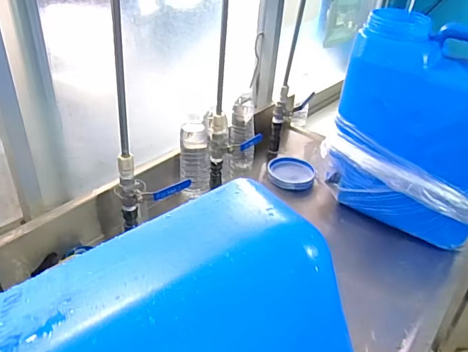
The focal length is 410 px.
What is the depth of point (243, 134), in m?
1.01
